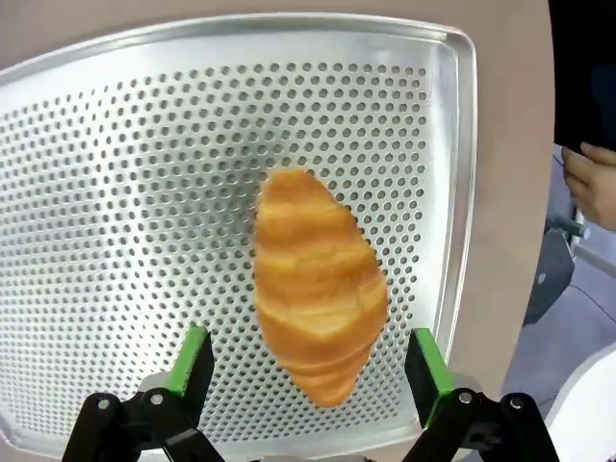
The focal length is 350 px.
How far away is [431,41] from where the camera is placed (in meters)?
0.166

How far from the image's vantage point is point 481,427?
80mm

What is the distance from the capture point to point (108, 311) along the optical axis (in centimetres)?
18.7

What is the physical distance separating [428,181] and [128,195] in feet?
0.554

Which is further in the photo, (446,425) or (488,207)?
(488,207)

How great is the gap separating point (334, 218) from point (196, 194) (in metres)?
0.075

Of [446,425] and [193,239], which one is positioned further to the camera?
[193,239]

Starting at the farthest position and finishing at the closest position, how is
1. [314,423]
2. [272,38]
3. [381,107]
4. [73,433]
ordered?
[314,423] > [381,107] > [272,38] > [73,433]

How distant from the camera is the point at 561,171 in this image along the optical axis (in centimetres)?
125.1

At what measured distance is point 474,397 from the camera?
88mm

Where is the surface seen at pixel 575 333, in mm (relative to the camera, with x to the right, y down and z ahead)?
(1596, 571, 1604)

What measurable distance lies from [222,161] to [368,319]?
10.7 centimetres

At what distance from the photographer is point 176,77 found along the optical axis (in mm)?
155

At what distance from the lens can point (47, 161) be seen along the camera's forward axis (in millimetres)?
153

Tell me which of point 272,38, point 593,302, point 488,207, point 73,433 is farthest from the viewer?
point 593,302

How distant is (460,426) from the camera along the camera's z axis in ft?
0.251

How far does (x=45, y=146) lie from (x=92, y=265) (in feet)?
0.245

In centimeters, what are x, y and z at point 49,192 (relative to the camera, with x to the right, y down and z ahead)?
(-14.8, -2.6, 15.9)

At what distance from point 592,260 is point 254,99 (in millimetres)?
1707

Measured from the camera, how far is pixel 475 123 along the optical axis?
178 mm

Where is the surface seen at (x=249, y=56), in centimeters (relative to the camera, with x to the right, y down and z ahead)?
(-3.0, -9.1, 15.7)

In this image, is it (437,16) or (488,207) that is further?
(488,207)

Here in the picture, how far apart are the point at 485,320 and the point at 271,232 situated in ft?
0.613
